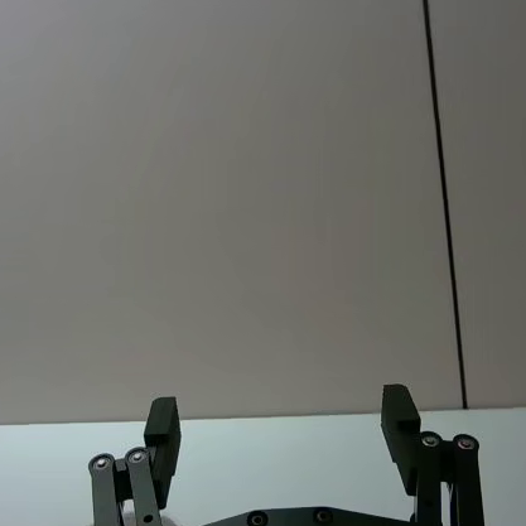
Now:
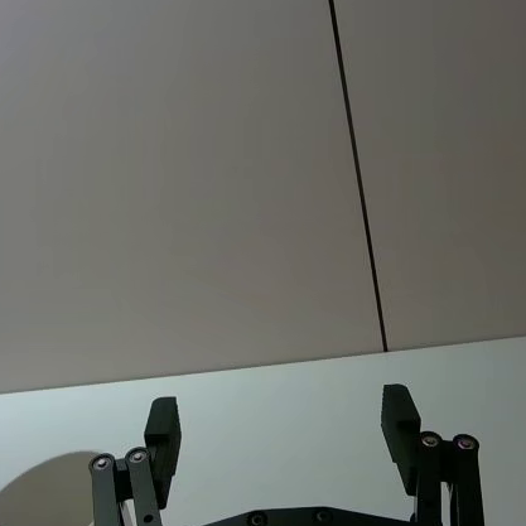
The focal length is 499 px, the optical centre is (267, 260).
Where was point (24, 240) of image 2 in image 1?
[88, 264]
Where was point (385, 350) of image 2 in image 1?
[464, 407]
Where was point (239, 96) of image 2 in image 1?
[321, 126]
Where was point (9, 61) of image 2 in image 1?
[89, 84]
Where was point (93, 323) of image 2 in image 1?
[150, 354]
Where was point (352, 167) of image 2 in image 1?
[440, 204]
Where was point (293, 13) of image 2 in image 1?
[386, 40]
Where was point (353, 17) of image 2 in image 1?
[452, 45]
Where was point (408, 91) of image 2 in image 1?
[507, 125]
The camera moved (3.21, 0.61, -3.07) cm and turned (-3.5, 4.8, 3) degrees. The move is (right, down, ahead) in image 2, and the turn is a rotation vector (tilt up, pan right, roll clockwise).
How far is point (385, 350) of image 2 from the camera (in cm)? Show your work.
Match in image 1: (464, 407)
Lens distortion: small
Corrected for the turn = (464, 407) rotated by (3.5, -4.8, -3) degrees = (421, 362)
Shift in x = 421 - 385 = 36 px
Pixels from centre = 421 - 267 = 154 px
Depth = (focal length * move right - pixels from centre * move ahead) / shift = (499 * 3.21 - 154 * (-3.07)) / 36 = (1601.79 - (-472.78)) / 36 = 2074.57 / 36 = 57.6 cm
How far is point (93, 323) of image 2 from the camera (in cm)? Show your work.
Match in image 1: (150, 354)
Lens distortion: small
Corrected for the turn = (150, 354) rotated by (3.5, -4.8, -3) degrees = (111, 332)
Shift in x = 111 - 93 = 18 px
Pixels from centre = 111 - 267 = -156 px
Depth = (focal length * move right - pixels from centre * move ahead) / shift = (499 * 3.21 - (-156) * (-3.07)) / 18 = (1601.79 - 478.92) / 18 = 1122.87 / 18 = 62.4 cm
